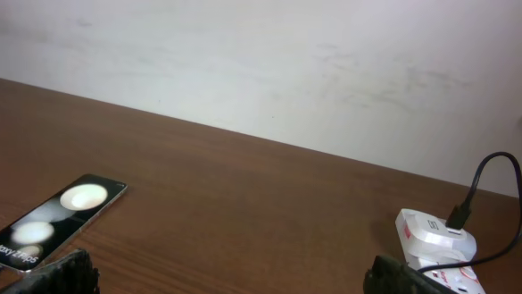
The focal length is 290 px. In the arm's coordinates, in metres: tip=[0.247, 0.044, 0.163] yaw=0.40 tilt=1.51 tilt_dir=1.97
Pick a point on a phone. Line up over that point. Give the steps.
Phone: pixel (19, 248)
Spot straight below the gripper: below the picture
Offset right in the picture ~ -0.203 m
Offset up in the picture ~ 0.149 m
Picture right, in the arm's axes = (cos(yaw), sin(yaw)) = (cos(0.40), sin(0.40)) = (0.921, 0.389)
Picture up, in the arm's axes = (-sin(yaw), cos(yaw)) = (-0.389, 0.921)
Move = offset right * picture right + offset up * picture up = -0.203 * (0.921, 0.389) + 0.149 * (-0.389, 0.921) = (-0.245, 0.058) m
Target = tip + move = (0.247, 0.044) + (-0.245, 0.058) = (0.002, 0.102) m
Length of the move = sqrt((-0.245)**2 + 0.058**2) = 0.252 m
Lined up already (within 0.02 m)? 0.252 >= 0.02, so no
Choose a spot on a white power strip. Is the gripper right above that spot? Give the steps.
White power strip: pixel (435, 245)
Spot straight below the gripper: below the picture
Offset right in the picture ~ 0.237 m
Offset up in the picture ~ 0.169 m
Picture right, in the arm's axes = (cos(yaw), sin(yaw)) = (cos(0.40), sin(0.40)) = (0.921, 0.389)
Picture up, in the arm's axes = (-sin(yaw), cos(yaw)) = (-0.389, 0.921)
Move = offset right * picture right + offset up * picture up = 0.237 * (0.921, 0.389) + 0.169 * (-0.389, 0.921) = (0.153, 0.248) m
Target = tip + move = (0.247, 0.044) + (0.153, 0.248) = (0.400, 0.292) m
Length of the move = sqrt(0.153**2 + 0.248**2) = 0.291 m
Lined up (within 0.02 m)? 0.291 >= 0.02, so no
